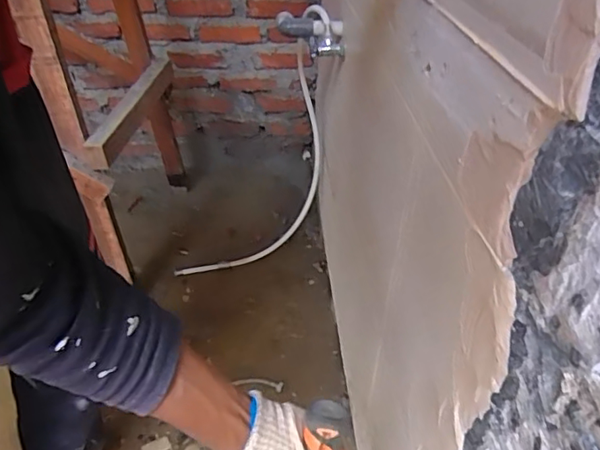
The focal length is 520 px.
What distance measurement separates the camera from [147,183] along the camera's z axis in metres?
1.736

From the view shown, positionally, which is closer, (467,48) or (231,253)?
(467,48)

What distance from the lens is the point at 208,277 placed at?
4.473 ft

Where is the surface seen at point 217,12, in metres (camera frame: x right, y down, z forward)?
(-0.239, -0.612, 1.513)

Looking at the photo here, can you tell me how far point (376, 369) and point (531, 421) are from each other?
1.422 ft

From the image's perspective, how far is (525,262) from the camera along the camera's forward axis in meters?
0.360

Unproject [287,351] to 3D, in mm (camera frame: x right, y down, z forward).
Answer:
(-29, 299, 1238)

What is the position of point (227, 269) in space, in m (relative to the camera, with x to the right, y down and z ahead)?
(-0.194, 0.119, 1.397)

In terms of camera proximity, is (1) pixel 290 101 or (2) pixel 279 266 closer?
(2) pixel 279 266

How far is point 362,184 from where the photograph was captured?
2.902ft

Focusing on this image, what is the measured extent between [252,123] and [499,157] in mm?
1401

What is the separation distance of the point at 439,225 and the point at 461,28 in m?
0.178

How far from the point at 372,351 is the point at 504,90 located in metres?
0.530

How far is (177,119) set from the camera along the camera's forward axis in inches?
65.45

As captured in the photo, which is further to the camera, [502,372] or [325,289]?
[325,289]

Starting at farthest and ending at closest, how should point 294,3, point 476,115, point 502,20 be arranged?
point 294,3
point 476,115
point 502,20

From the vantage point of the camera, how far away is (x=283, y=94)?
5.477 ft

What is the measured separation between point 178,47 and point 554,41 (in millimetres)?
1412

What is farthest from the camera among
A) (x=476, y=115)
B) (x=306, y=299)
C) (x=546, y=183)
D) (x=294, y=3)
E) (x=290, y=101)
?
(x=290, y=101)

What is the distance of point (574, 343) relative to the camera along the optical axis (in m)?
0.312

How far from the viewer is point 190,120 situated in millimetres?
1685

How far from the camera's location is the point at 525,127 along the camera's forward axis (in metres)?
0.336

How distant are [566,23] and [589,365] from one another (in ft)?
0.632
